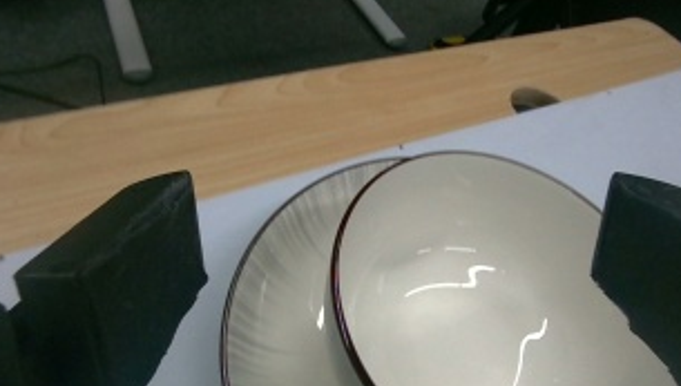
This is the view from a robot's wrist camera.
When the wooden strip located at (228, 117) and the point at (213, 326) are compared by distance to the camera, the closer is the point at (213, 326).
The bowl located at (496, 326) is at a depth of 21 centimeters.
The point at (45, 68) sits 127 centimeters from the camera.
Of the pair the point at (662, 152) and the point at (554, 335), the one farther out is the point at (662, 152).
